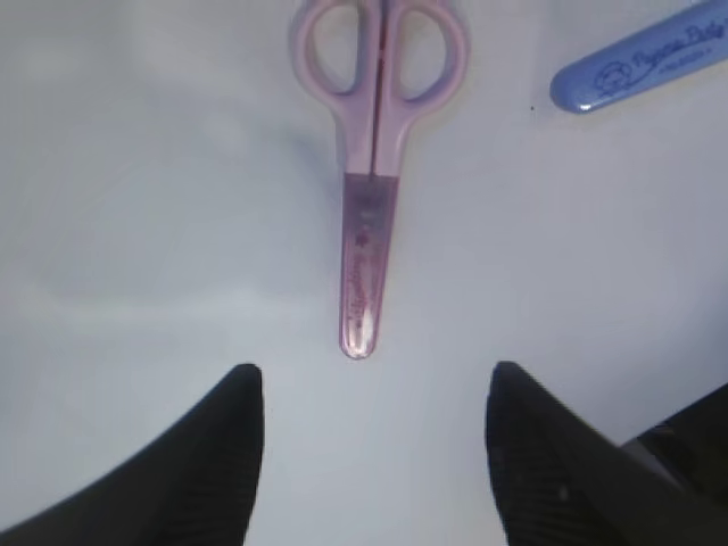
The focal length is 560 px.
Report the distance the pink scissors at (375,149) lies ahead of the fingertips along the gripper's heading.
Around 8.6 centimetres forward.
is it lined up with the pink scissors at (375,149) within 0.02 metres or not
no
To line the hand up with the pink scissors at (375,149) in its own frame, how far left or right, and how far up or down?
Shift 0.1 centimetres right and 4.2 centimetres up.
